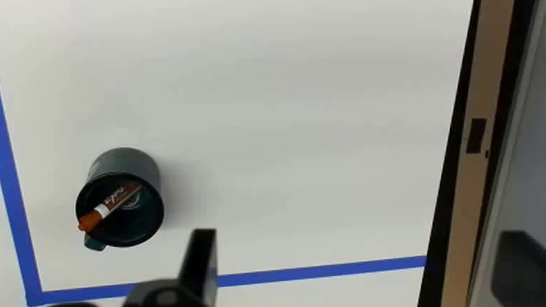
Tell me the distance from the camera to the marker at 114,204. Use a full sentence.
In camera coordinates, the marker at 114,204 has a depth of 63.4 centimeters.
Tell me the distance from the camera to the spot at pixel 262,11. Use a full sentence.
In camera coordinates, the spot at pixel 262,11 has a depth of 65.8 centimeters.
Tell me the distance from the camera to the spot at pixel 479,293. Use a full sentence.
In camera coordinates, the spot at pixel 479,293 has a depth of 192.7 centimeters.
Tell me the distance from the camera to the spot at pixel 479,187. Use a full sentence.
In camera coordinates, the spot at pixel 479,187 has a depth of 183.3 centimeters.
